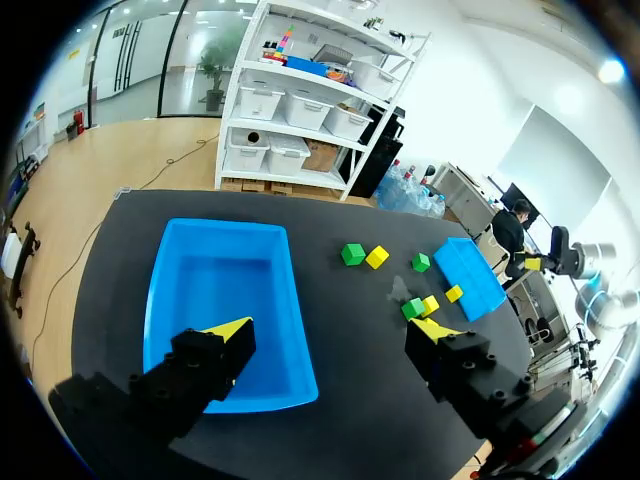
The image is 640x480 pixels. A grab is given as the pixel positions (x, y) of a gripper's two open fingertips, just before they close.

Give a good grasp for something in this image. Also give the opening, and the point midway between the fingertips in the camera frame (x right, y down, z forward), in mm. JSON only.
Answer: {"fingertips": [[367, 251], [384, 268]], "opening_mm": 50, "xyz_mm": [94, 31, 426]}

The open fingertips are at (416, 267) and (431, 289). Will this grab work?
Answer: No

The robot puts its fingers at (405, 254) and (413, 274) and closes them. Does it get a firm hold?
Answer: No

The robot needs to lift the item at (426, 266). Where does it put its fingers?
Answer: [[411, 254], [425, 275]]

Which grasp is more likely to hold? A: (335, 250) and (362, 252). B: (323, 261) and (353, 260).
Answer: A

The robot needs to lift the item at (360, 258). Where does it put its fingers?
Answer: [[342, 261], [363, 261]]

